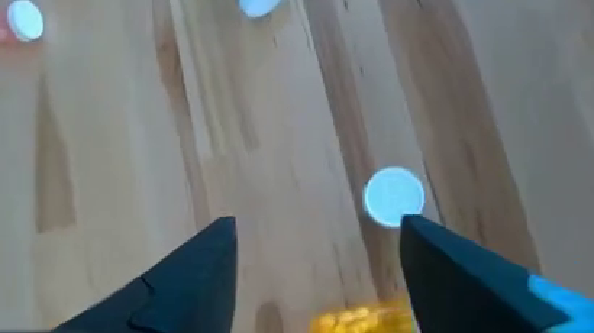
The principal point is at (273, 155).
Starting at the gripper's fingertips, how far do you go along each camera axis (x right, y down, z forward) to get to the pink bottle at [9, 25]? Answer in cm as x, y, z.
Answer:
-20.3, -11.0, 22.2
